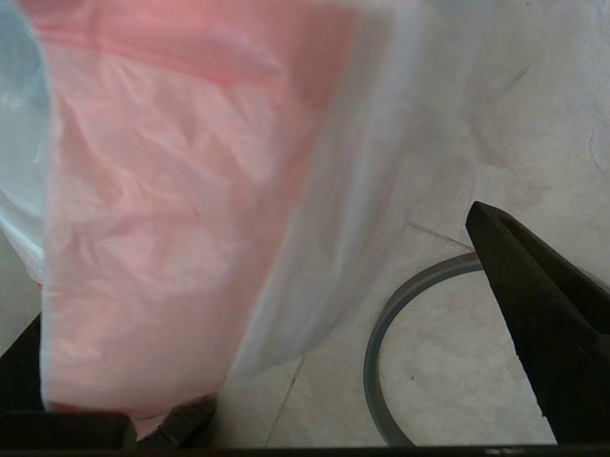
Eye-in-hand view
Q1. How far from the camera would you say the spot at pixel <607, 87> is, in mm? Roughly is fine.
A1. About 318 mm.

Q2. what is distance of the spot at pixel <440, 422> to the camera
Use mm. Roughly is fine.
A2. About 411 mm.

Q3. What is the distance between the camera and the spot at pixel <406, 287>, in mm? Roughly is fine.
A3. About 397 mm.

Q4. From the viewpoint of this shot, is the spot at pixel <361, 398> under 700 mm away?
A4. Yes.

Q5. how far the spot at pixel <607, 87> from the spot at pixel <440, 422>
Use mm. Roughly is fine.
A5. About 328 mm.

